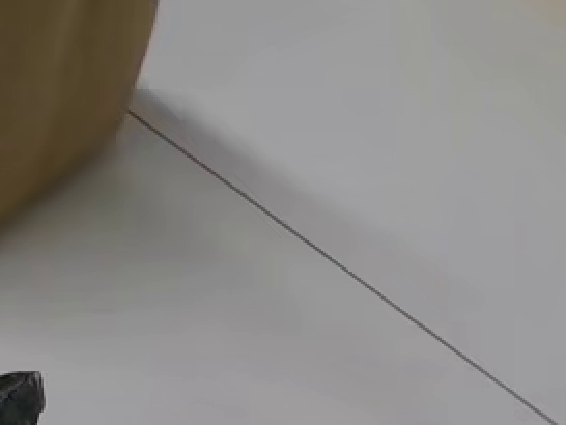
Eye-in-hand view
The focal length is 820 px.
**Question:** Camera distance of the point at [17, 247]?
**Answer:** 24 cm.

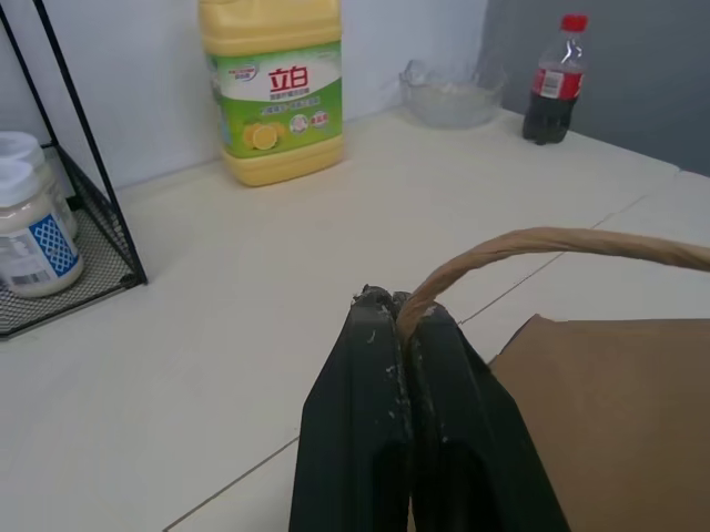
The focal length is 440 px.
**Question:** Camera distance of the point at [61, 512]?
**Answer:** 23 cm.

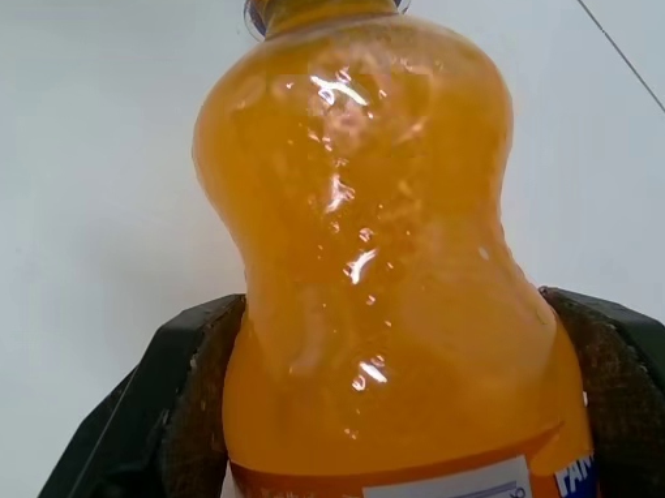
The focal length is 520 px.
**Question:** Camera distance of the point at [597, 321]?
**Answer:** 7 cm.

